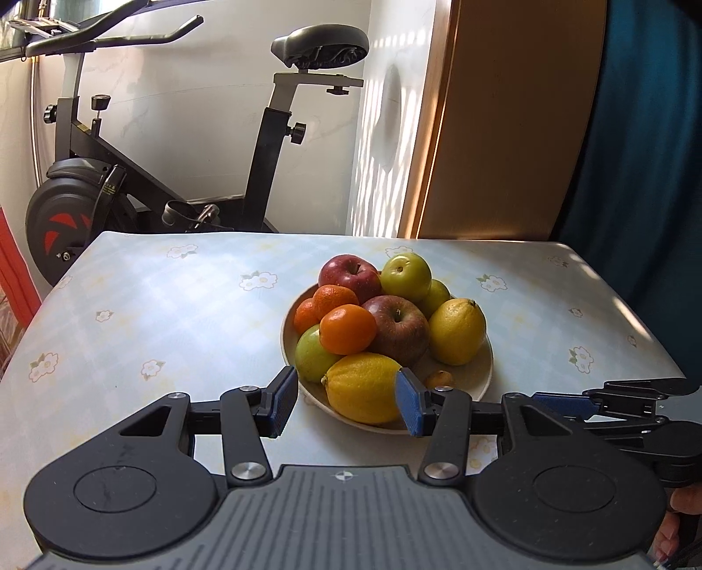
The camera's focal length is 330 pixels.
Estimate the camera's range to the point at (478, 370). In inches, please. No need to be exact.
Its depth is about 11 in.
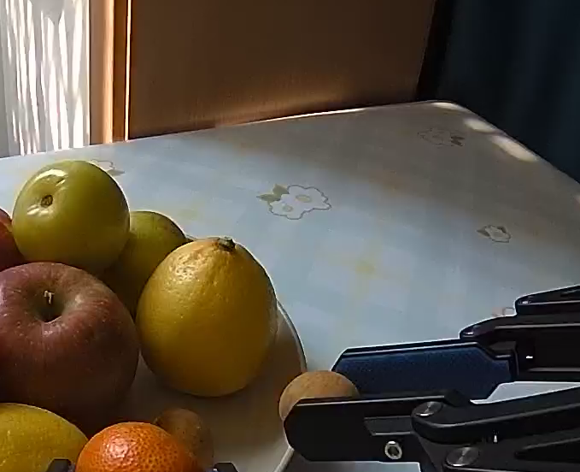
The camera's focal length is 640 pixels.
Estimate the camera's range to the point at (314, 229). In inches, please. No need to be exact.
Its depth is about 15 in.
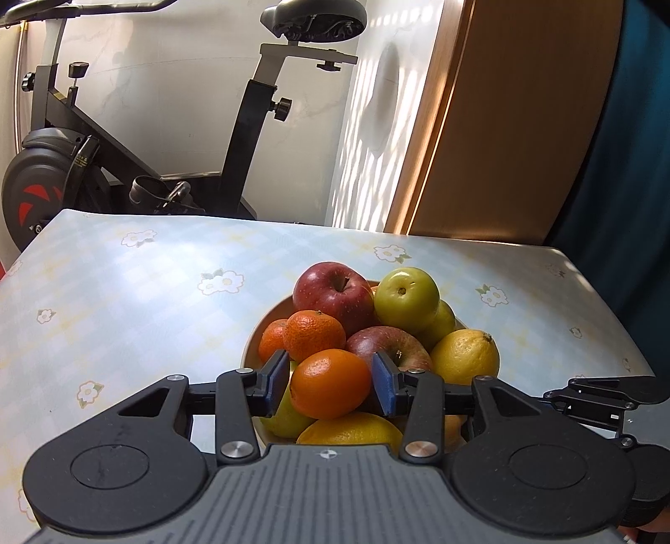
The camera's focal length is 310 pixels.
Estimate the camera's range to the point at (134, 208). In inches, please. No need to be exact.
Its depth is about 19 in.
